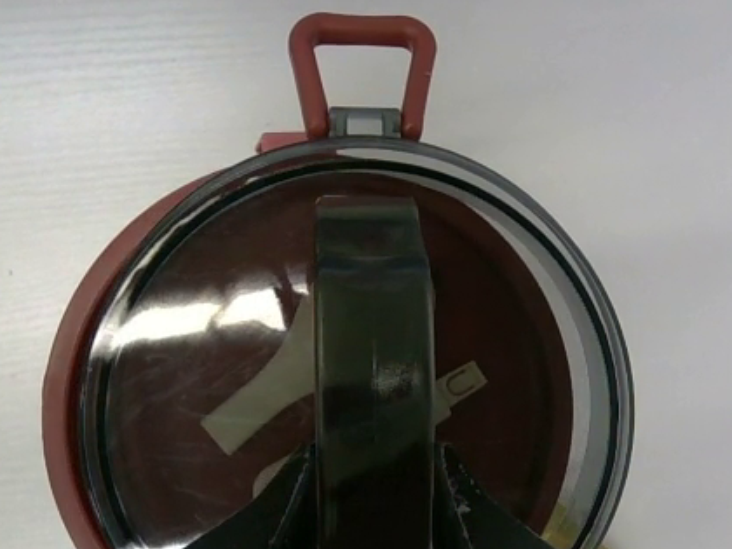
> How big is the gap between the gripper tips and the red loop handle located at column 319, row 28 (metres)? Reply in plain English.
0.111 meters in a straight line.
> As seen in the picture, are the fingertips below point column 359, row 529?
No.
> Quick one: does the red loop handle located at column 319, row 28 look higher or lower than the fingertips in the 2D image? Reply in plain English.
The red loop handle located at column 319, row 28 is higher in the 2D image.
